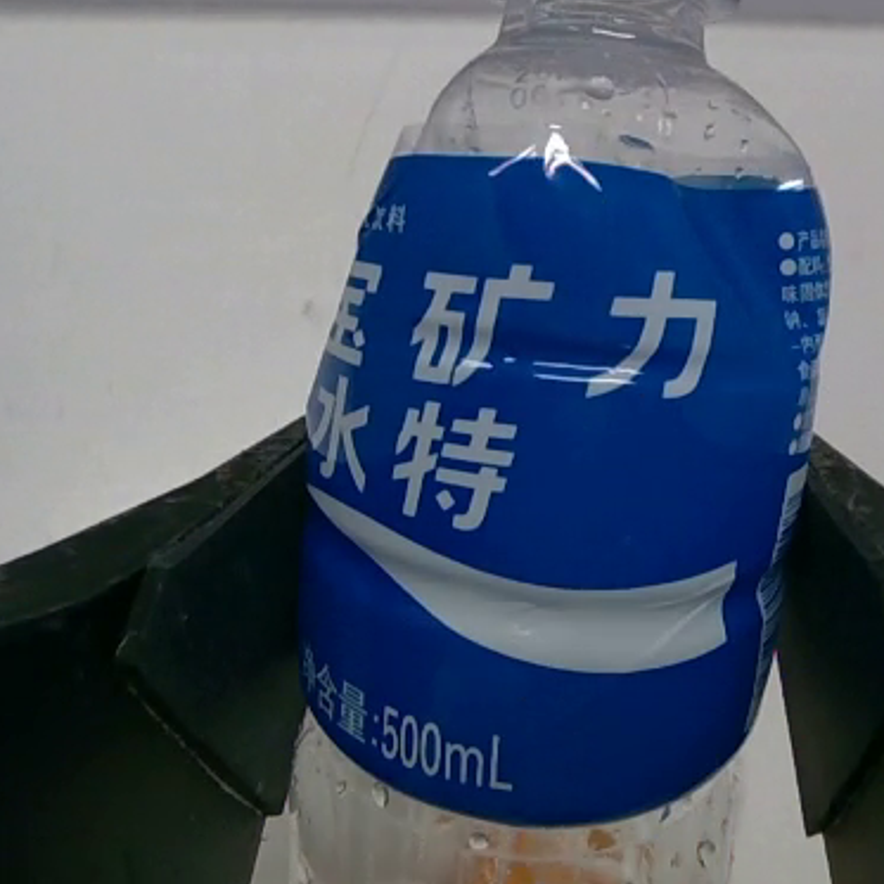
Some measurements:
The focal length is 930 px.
gripper aperture needed for the blue label @ (638, 567)? A rough figure will do.

5 cm.

Camera distance of the blue label @ (638, 567)? A rough figure will do.

9 cm.

Which one is more distant from the lens: the blue-labelled bottle @ (567, 366) or the white tabletop @ (81, 271)?

The white tabletop.

